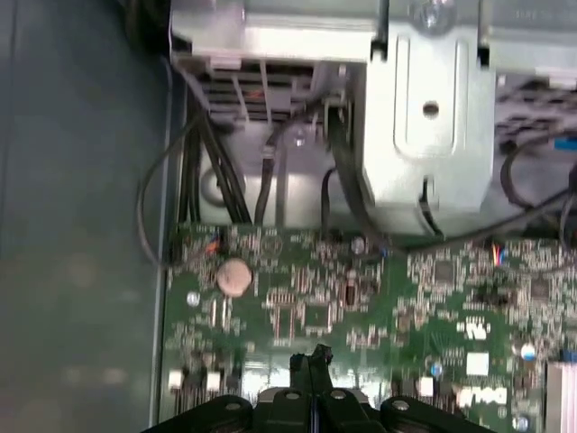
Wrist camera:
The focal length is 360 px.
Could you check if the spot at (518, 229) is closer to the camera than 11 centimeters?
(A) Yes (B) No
B
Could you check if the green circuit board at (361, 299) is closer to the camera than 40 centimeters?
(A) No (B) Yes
B
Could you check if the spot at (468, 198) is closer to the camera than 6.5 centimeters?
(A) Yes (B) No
B
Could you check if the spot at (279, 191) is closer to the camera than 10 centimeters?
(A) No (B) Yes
A
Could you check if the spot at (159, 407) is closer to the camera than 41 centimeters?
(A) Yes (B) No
A
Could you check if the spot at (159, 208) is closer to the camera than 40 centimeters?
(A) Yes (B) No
A
